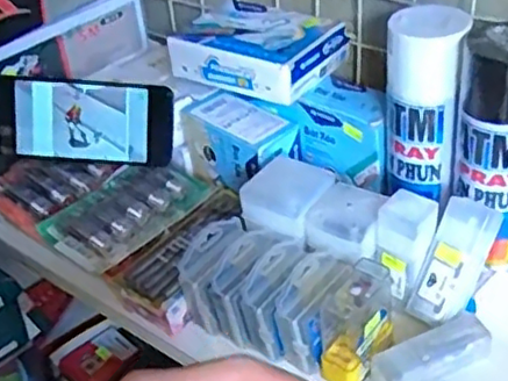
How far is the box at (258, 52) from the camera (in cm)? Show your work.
Edges: (169, 36), (334, 71)
Actual span ~ 16.2 cm
Span in pixels = sqrt((334 - 169)**2 + (71 - 36)**2) = 169 px
Focal length ~ 730 px
Distance = focal length * actual span / span in pixels = 730 * 16.2 / 169 = 70.0 cm
